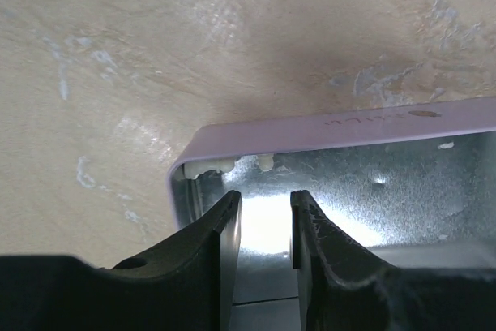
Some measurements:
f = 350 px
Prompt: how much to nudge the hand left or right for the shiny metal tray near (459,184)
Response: Right: 4.2 inches

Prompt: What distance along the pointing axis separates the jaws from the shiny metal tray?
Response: 1.4 inches

